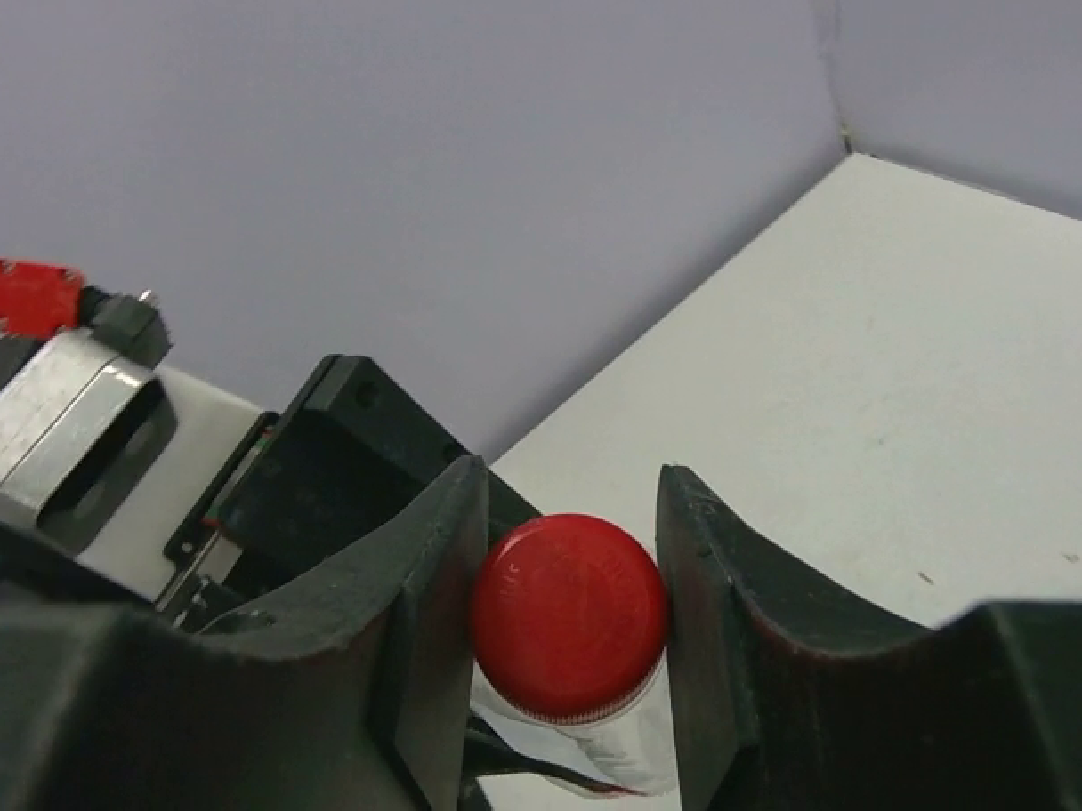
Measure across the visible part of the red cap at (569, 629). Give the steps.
Actual size: about 3.0 cm
Endpoints: (569, 514), (569, 721)
Size in the image = 721 - 514 = 207 px
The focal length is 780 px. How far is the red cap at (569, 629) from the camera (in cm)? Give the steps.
Distance from the camera = focal length * actual size / size in the image = 780 * 3.0 / 207 = 11.3 cm
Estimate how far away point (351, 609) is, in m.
0.078
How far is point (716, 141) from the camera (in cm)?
78.8
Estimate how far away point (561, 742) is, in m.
0.198
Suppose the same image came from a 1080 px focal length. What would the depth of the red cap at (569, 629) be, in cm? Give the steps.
Distance from the camera = focal length * actual size / size in the image = 1080 * 3.0 / 207 = 15.7 cm
